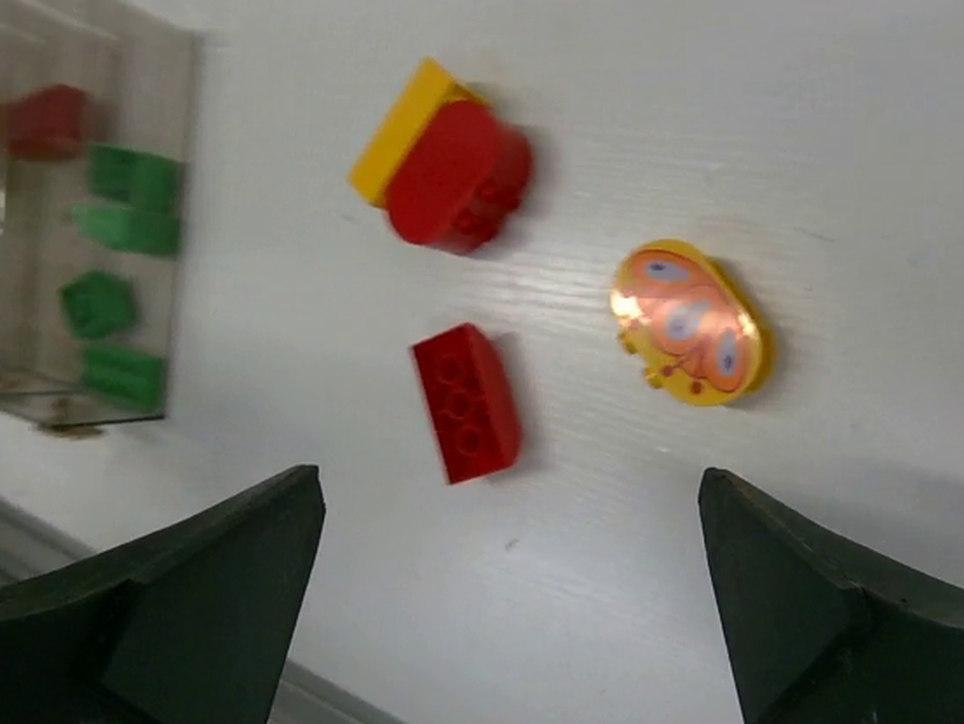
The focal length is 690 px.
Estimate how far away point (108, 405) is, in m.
0.399
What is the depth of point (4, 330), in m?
0.476
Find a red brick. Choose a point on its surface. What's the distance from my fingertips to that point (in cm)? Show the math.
Where the fingertips would meet: at (507, 486), depth: about 14.9 cm
Red brick: at (468, 403), depth: about 29.5 cm
Ahead = object depth - fingertip depth = 29.5 - 14.9 = 14.6 cm
Right of the fingertips: about -2.3 cm
Down from the fingertips: about -1.7 cm
Straight-line distance = sqrt(ahead^2 + right^2 + down^2) = sqrt(14.6^2 + (-2.3)^2 + (-1.7)^2) = 14.9 cm
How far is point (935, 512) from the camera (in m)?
0.232
